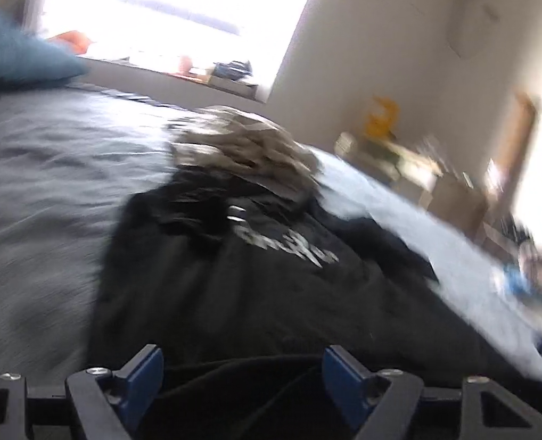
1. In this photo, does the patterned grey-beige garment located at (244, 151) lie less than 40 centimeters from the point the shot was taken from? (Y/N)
N.
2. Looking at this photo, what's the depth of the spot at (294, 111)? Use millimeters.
Approximately 2463 millimeters.
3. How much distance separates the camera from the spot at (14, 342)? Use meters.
The depth is 0.197 meters.
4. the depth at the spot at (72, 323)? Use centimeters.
I'd estimate 23.5 centimeters.
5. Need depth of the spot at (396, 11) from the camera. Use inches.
Maybe 93.6 inches.
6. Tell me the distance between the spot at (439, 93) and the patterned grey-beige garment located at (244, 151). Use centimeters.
Around 228.6 centimeters, point to point.
